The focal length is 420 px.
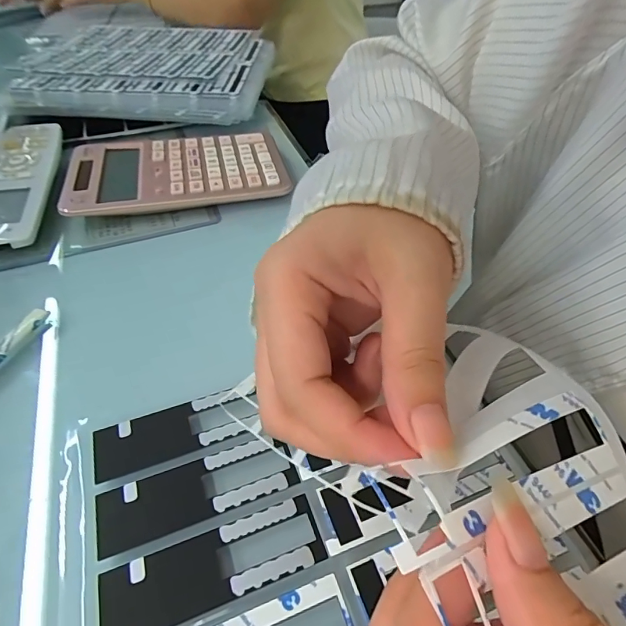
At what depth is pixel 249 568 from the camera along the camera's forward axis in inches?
6.62

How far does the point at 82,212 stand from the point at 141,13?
63.5 cm

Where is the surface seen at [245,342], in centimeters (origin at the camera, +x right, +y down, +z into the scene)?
(-5.4, 2.3, 33.6)

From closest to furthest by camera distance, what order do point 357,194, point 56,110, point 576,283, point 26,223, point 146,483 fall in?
point 357,194 → point 146,483 → point 576,283 → point 26,223 → point 56,110

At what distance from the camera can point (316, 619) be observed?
0.157 metres

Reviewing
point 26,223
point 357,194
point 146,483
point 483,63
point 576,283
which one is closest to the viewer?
point 357,194

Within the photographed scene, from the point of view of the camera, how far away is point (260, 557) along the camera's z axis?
6.73 inches

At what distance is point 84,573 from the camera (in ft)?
0.551

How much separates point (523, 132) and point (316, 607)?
0.262m

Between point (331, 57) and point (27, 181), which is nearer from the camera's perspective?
point (27, 181)

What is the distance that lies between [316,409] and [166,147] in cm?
33.2

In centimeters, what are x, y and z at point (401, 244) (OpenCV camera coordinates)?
(2.9, -2.3, 14.0)

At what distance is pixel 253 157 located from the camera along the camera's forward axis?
369 millimetres

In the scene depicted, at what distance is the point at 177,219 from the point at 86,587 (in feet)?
0.818

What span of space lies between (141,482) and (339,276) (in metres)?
0.133

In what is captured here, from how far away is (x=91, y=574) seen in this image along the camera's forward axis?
16.7 cm

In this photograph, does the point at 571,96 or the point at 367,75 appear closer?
the point at 571,96

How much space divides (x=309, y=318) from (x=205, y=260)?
0.208 m

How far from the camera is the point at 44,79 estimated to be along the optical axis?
1.433 feet

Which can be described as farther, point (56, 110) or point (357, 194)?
point (56, 110)

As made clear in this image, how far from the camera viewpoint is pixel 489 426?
0.450 ft

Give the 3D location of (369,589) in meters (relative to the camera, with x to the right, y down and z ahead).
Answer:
(0.022, 0.106, 0.162)

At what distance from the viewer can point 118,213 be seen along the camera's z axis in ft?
1.053
